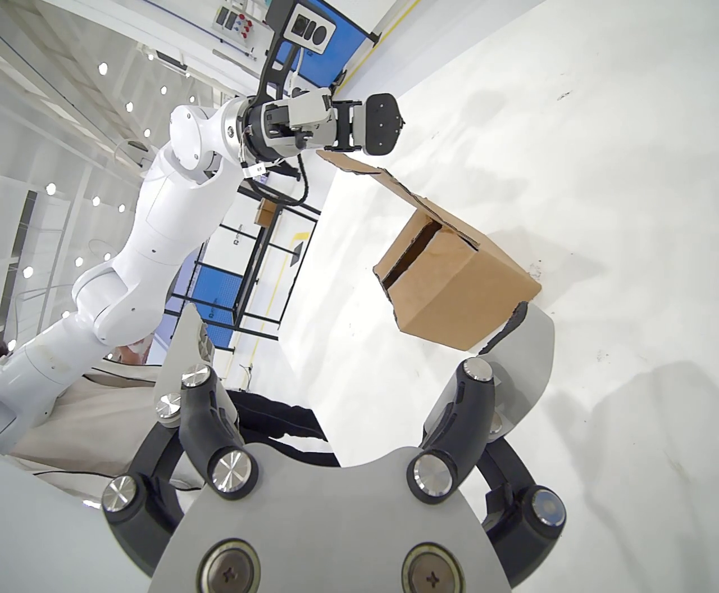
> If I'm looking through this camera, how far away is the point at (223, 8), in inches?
That's 118.9 inches.
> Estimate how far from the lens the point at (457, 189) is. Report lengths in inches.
I'd estimate 11.9 inches.
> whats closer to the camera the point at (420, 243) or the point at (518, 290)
The nearer one is the point at (518, 290).
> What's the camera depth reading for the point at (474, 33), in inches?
Around 54.9 inches.
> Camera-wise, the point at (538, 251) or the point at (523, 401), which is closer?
It looks like the point at (523, 401) is nearer.
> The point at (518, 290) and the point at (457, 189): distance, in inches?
approx 6.6 inches
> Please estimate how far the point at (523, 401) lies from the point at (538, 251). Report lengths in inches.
My estimate is 7.1 inches.
